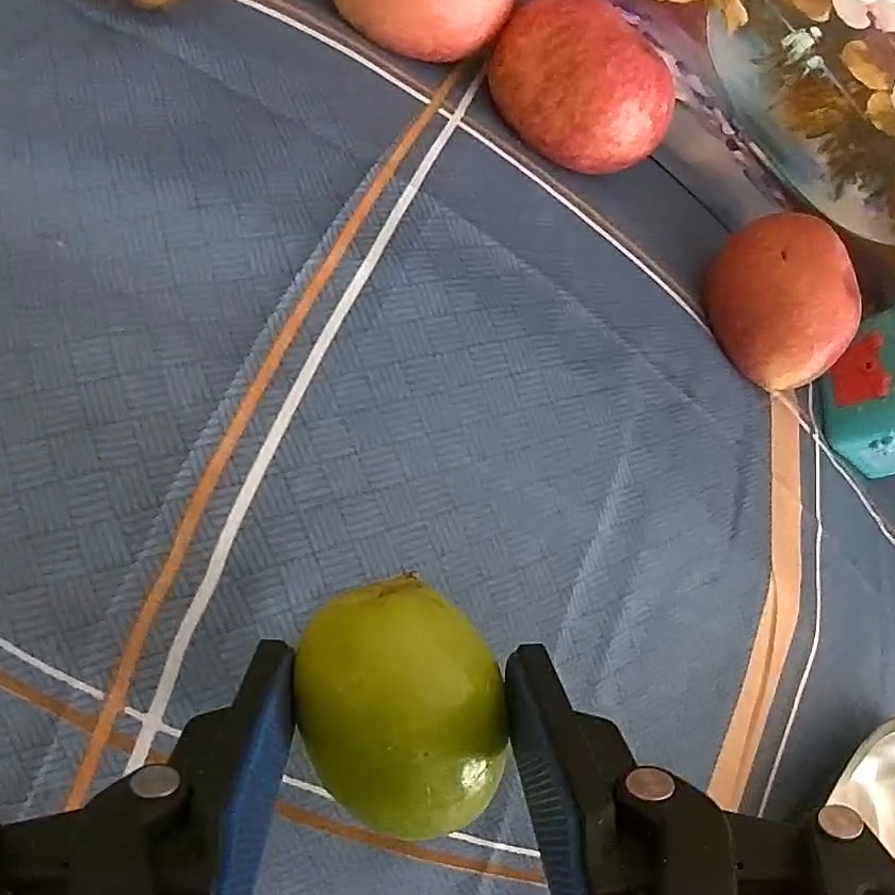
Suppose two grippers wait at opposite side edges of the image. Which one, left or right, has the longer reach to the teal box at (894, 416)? left
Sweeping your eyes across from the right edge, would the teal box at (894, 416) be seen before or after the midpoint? before
